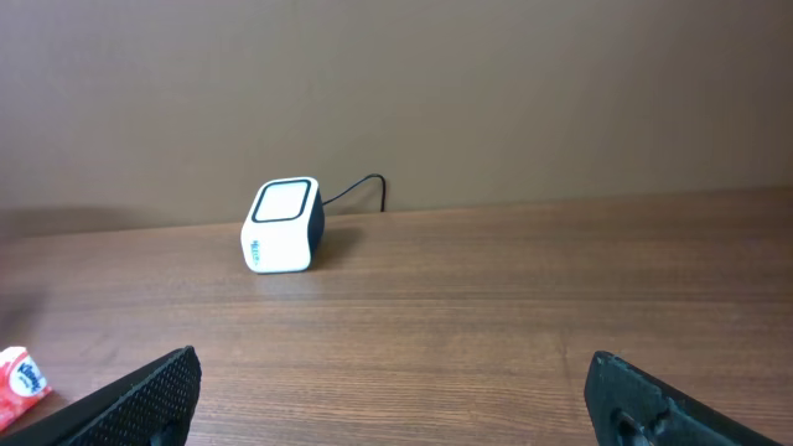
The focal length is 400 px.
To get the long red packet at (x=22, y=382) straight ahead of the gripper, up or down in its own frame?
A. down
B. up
A
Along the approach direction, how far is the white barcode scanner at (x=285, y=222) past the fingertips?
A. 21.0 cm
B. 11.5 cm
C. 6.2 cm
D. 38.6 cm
D
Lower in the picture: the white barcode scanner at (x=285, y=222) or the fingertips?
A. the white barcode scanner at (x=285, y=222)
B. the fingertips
B
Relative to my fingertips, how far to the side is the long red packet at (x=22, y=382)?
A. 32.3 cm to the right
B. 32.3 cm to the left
B
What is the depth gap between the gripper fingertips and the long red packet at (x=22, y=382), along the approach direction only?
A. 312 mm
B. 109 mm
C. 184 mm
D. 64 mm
C
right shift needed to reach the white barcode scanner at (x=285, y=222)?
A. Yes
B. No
B
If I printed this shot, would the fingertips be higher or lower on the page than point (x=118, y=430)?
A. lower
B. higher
B
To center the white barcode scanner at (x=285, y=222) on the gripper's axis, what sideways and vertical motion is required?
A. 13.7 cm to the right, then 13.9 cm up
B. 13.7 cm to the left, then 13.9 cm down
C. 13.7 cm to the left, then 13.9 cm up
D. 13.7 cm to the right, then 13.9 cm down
B
